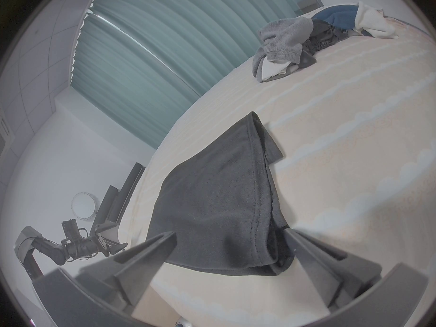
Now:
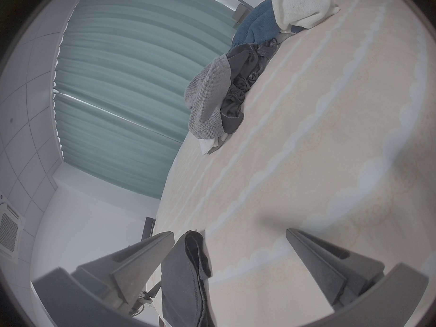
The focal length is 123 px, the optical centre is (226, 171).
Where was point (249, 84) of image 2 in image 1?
[320, 47]
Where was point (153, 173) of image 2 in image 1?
[159, 119]
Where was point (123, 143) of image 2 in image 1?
[139, 79]
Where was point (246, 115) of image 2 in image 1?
[319, 60]
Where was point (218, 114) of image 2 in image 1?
[300, 47]
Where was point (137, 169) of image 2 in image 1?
[143, 111]
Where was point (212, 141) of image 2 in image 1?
[285, 65]
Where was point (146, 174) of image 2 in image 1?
[151, 118]
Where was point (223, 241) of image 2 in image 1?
[308, 120]
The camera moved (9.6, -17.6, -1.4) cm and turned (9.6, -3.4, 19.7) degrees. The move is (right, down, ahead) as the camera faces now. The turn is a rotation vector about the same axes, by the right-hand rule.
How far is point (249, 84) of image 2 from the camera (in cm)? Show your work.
In image 1: (320, 47)
Lens distortion: too large to triangulate
Estimated depth ≈ 26.2 cm
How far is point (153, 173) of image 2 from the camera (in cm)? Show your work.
In image 1: (159, 119)
Lens distortion: too large to triangulate
Estimated depth ≈ 200.5 cm
